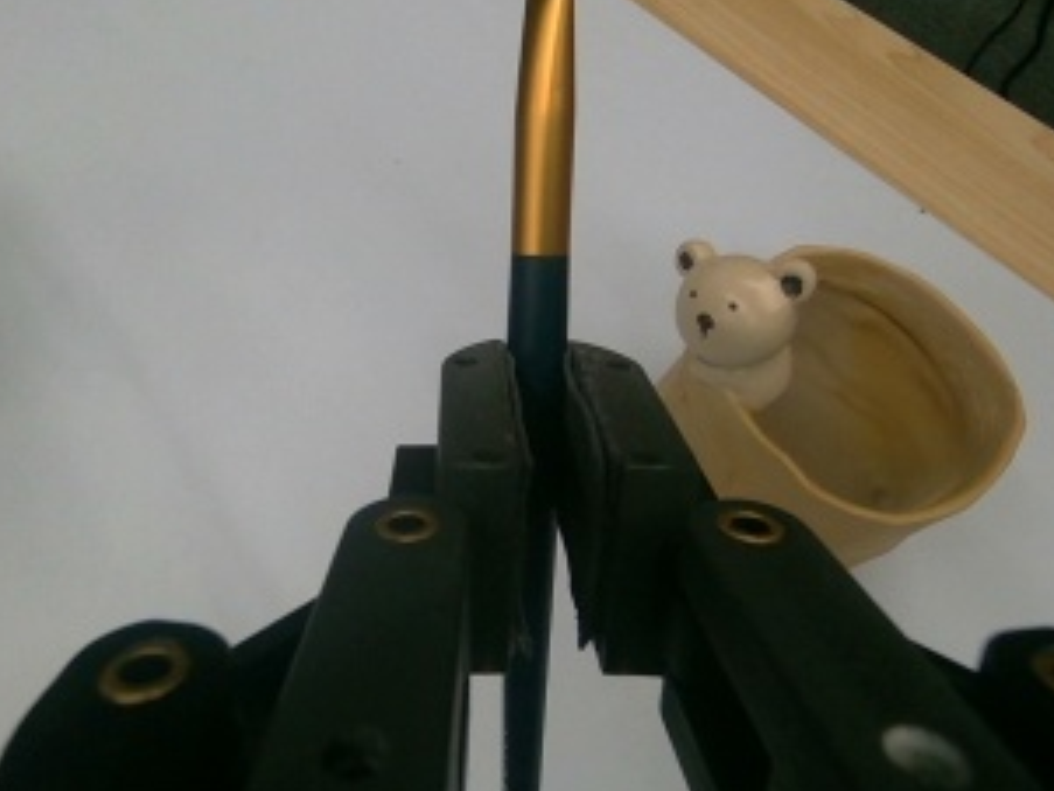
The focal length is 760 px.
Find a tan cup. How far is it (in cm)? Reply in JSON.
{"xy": [891, 407], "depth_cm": 22.9}
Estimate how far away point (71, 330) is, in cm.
29.7
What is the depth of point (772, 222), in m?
0.30
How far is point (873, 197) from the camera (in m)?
0.31
